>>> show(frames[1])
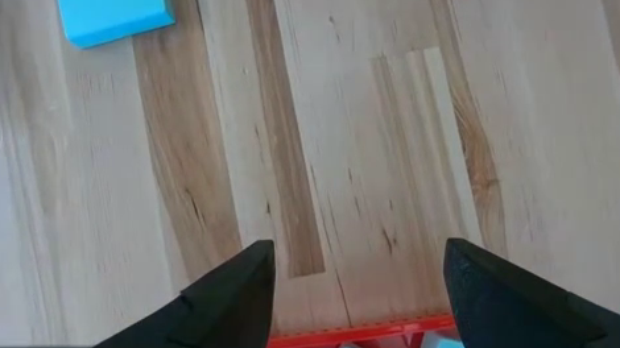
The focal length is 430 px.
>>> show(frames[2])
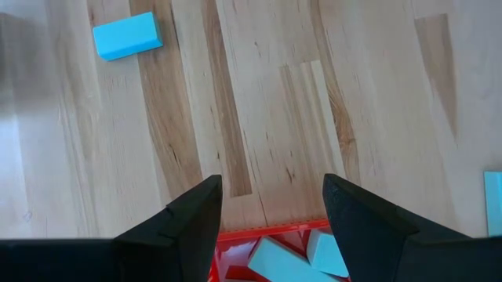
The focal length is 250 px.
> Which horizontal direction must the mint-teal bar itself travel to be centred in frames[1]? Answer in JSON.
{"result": "right"}
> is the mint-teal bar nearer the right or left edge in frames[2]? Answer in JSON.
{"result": "left"}
